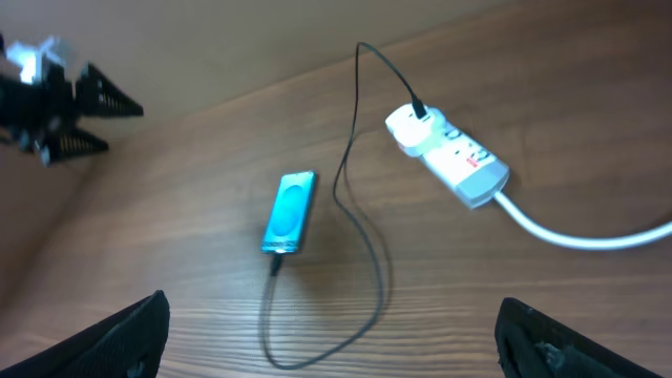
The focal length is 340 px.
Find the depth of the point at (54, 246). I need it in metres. 0.84
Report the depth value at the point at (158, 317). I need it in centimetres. 9
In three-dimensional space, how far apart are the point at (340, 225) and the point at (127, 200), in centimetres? 59
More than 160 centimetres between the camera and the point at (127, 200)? no
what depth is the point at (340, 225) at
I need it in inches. 20
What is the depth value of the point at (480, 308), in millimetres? 366
